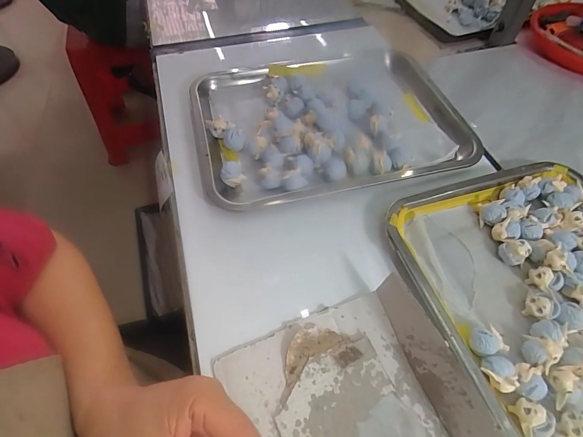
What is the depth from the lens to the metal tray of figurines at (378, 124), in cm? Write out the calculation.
Edge pixels: (200, 172), (469, 124)
True size across the line of sight ≈ 37.6 cm
Size in pixels = √((469 - 200)² + (172 - 124)²) = 273 px
Focal length ≈ 330 px
Distance = focal length × true size / size in pixels = 330 × 37.6 / 273 = 45.5 cm
